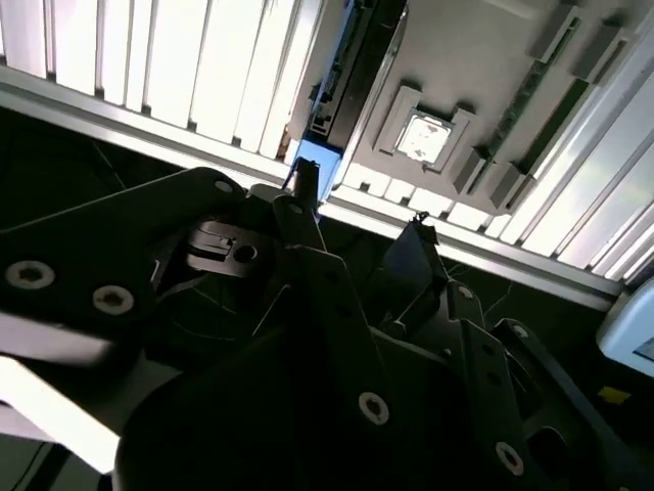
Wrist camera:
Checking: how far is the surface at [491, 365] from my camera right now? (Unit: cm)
8.7

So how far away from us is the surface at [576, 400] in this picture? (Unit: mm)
97

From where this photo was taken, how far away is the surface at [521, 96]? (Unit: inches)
11.5

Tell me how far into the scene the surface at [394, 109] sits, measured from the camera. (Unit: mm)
308

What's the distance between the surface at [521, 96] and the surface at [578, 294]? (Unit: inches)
9.0

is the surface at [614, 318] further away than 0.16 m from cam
yep

